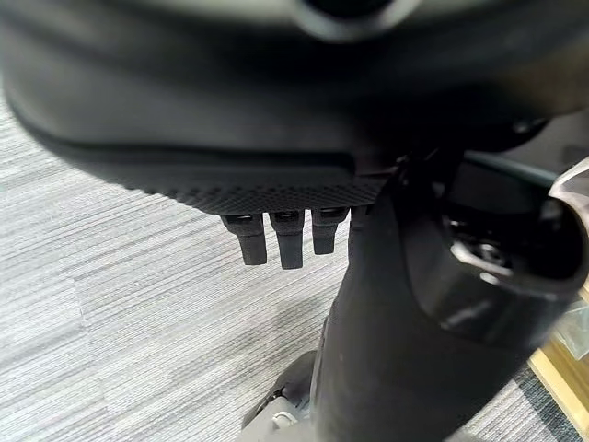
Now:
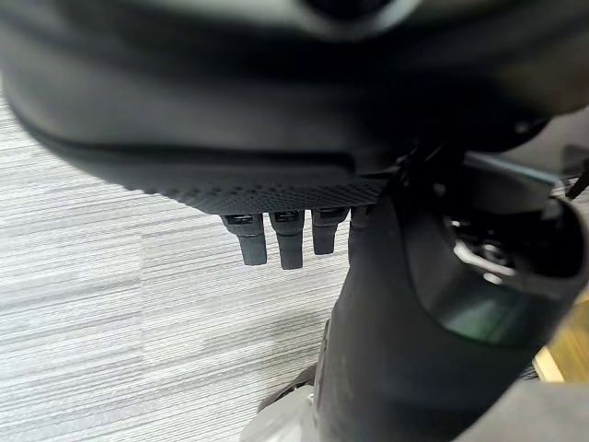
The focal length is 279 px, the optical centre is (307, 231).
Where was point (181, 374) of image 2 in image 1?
[153, 414]
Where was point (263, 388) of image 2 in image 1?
[243, 403]
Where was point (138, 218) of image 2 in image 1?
[65, 262]
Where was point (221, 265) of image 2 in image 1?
[171, 291]
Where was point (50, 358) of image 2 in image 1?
[7, 433]
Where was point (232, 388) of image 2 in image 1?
[210, 413]
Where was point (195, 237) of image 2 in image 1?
[135, 267]
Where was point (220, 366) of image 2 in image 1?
[193, 395]
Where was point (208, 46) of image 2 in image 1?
on the gripper
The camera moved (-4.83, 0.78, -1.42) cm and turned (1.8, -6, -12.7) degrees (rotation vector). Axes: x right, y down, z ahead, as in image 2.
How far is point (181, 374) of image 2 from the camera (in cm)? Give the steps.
Match in image 1: (153, 414)
Lens distortion: small
With the camera's turn undone = (153, 414) rotated by (-1.8, 6, 12.7) degrees = (151, 382)
Disparity in x = 151 − 181 = -30 px
Pixels from centre = 151 − 307 = -156 px
Depth = (focal length × move right − pixels from centre × move ahead) / disparity = (279 × (-4.83) − (-156) × (-1.42)) / (-30) = (-1347.57 − 221.52) / (-30) = -1569.09 / (-30) = 52.3 cm
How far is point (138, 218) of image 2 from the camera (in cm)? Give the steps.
Match in image 1: (65, 262)
Lens distortion: small
With the camera's turn undone = (65, 262) rotated by (-1.8, 6, 12.7) degrees = (110, 221)
Disparity in x = 110 − 138 = -28 px
Pixels from centre = 110 − 307 = -197 px
Depth = (focal length × move right − pixels from centre × move ahead) / disparity = (279 × (-4.83) − (-197) × (-1.42)) / (-28) = (-1347.57 − 279.74) / (-28) = -1627.31 / (-28) = 58.1 cm
